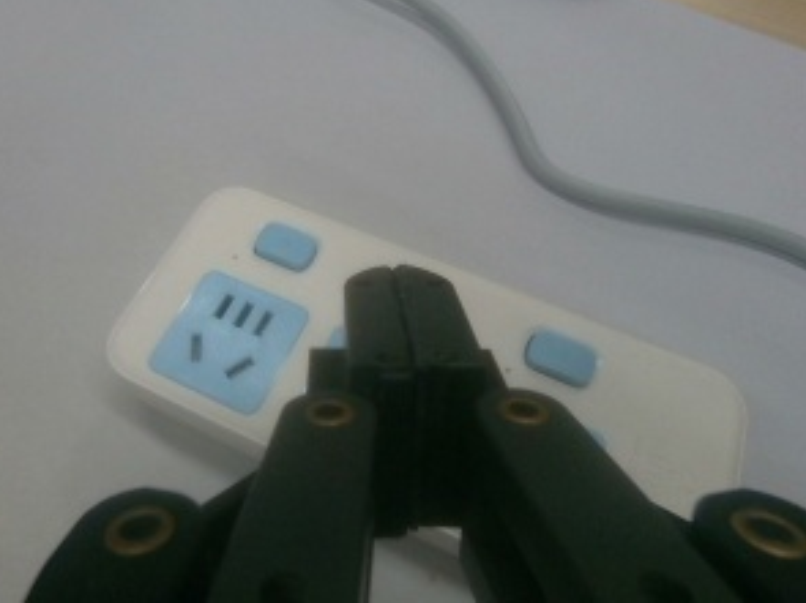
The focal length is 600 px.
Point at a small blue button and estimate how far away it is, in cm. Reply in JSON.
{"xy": [288, 246], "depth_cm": 17.6}
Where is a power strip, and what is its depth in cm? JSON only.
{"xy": [230, 312], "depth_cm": 16.8}
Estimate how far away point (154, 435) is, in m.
0.18
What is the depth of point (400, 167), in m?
0.23
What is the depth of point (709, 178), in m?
0.23
